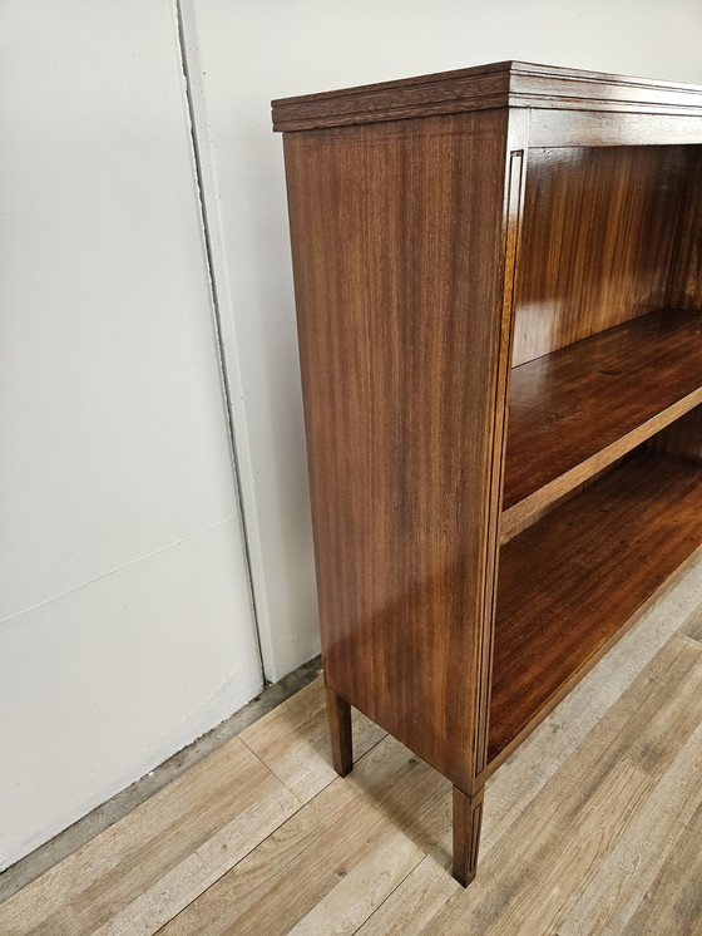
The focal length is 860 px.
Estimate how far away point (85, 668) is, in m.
1.340
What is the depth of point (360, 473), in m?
1.177
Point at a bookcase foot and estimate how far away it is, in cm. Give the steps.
Pixel: (466, 833)
Endpoints: (464, 886), (468, 796)
Apparent size = sqrt((468 - 464)**2 + (886 - 796)**2) = 90 px
Physical size ~ 13.0 cm
Depth = focal length * physical size / apparent size = 860 * 13.0 / 90 = 124.2 cm
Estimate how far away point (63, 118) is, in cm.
110.2
